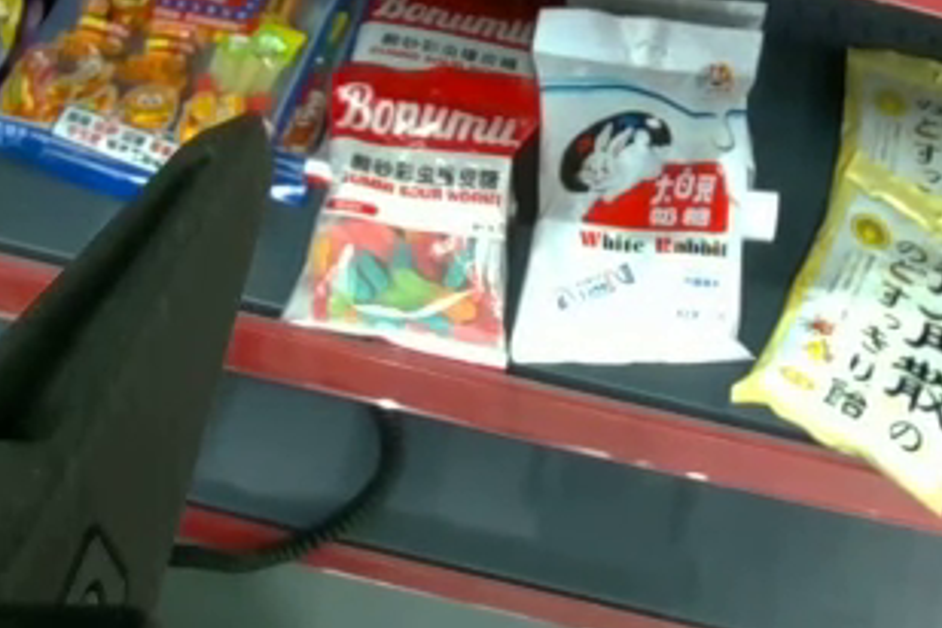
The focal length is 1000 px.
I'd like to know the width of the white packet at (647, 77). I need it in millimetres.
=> 121 mm
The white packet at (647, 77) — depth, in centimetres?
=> 62.6 cm
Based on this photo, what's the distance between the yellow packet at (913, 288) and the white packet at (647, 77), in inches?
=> 8.3 in
